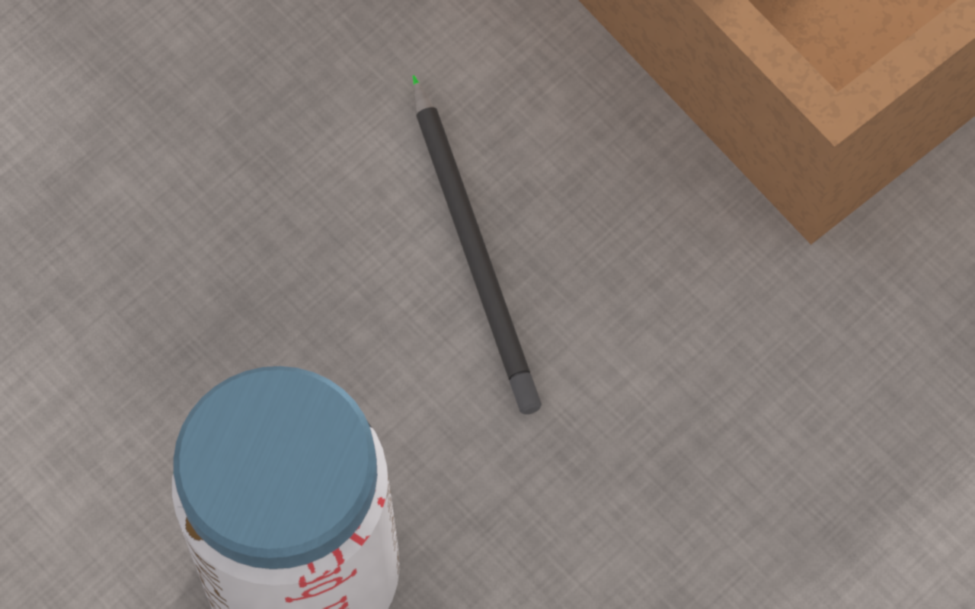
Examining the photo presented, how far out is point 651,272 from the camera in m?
0.91

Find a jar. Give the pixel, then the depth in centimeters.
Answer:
[285, 495], 76.2 centimeters

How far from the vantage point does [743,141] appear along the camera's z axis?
0.90 metres

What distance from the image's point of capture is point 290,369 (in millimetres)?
777

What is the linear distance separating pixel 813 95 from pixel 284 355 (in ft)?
0.63

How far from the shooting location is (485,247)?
0.90 meters

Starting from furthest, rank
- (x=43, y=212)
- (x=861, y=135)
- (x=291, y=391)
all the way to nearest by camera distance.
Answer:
(x=43, y=212)
(x=861, y=135)
(x=291, y=391)

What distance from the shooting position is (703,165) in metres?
0.92

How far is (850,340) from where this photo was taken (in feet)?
2.94

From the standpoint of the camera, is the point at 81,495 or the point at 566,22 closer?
the point at 81,495

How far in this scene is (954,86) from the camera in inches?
34.59

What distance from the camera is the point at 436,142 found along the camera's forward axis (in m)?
0.92

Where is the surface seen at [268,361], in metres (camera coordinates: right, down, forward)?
(-0.071, 0.019, 0.894)

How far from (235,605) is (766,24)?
0.797 feet

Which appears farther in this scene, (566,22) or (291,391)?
(566,22)

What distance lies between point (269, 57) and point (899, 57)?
22.0 centimetres

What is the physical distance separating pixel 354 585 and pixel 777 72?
20.6cm

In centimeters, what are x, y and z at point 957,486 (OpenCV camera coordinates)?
(15.0, 5.8, 87.5)
